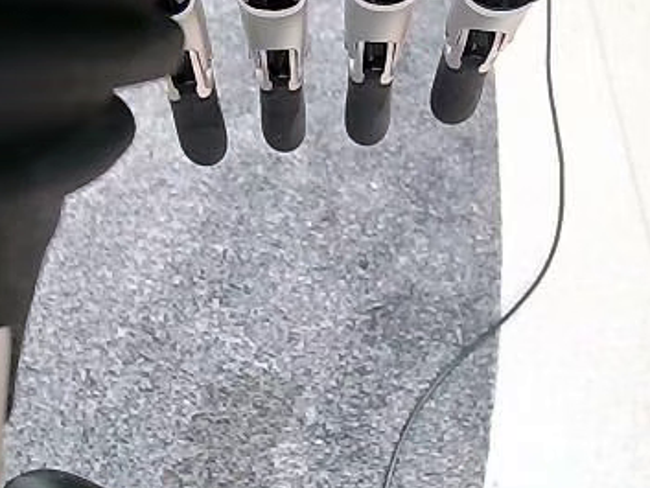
depth order the point at (604, 172) vs the point at (361, 207) - farther:
the point at (604, 172)
distance between the point at (122, 481) and the point at (306, 396):
173 mm
the point at (487, 207) depth value:
661 mm
far object the point at (306, 396) vs the point at (383, 34):
the point at (306, 396)
the point at (174, 313) camera distance:
542 mm
the point at (122, 481) camera range:
481 mm
the point at (174, 313) to the point at (604, 172) dist:
542 mm
